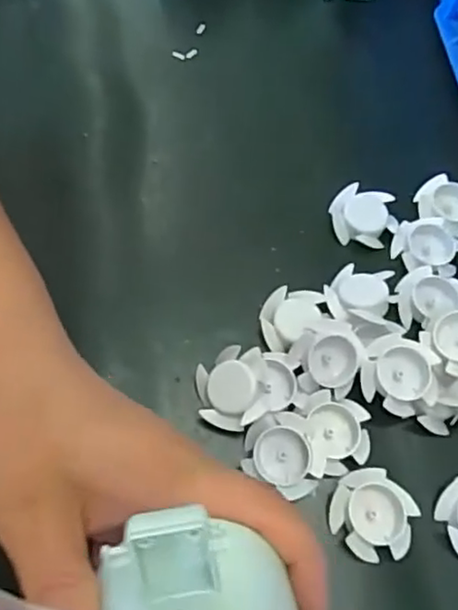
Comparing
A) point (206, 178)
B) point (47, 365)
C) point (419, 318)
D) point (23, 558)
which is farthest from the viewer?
point (206, 178)

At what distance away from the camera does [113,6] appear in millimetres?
436

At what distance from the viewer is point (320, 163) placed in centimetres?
40.8

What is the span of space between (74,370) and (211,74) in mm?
282

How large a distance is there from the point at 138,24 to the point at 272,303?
0.24 metres

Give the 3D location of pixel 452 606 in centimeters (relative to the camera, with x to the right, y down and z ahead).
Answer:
(10.6, 14.3, 31.3)

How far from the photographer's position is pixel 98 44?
423mm

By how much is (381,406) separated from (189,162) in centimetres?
19.4

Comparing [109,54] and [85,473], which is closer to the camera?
[85,473]

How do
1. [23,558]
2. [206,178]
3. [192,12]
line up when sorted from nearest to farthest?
1. [23,558]
2. [206,178]
3. [192,12]

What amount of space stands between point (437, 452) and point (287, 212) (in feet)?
0.53

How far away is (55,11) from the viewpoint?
1.410 ft

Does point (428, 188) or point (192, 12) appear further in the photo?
point (192, 12)

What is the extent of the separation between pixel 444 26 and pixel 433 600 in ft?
1.21

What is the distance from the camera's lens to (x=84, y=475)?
0.19m

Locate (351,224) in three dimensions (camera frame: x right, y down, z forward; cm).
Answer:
(7.4, -4.9, 37.6)

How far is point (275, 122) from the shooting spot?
16.32 inches

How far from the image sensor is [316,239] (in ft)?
1.24

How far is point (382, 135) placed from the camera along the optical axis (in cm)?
42.6

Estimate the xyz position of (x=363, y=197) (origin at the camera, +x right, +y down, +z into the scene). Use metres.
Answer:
(0.084, -0.068, 0.387)

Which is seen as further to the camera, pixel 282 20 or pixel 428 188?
pixel 282 20

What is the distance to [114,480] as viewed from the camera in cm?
18.7

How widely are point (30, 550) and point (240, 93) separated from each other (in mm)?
335
